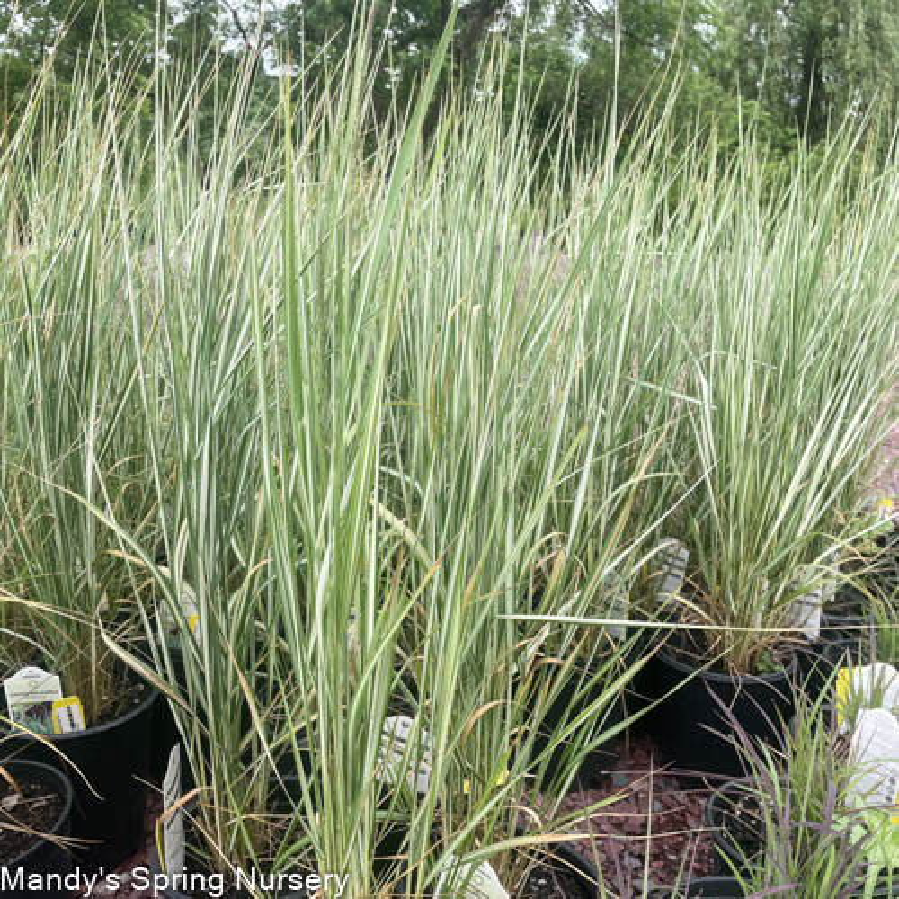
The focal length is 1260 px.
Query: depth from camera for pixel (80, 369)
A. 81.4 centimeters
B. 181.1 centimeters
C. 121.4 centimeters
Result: B.
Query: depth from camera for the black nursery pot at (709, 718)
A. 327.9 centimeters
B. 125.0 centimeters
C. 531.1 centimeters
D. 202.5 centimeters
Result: D.
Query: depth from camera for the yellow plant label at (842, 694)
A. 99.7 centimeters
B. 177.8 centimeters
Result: B.
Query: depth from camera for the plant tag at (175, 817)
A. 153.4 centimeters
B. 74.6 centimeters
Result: A.
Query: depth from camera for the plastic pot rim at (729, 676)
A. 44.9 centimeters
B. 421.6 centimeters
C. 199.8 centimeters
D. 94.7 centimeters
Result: C.
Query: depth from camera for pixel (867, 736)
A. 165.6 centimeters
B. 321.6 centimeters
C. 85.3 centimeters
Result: A.
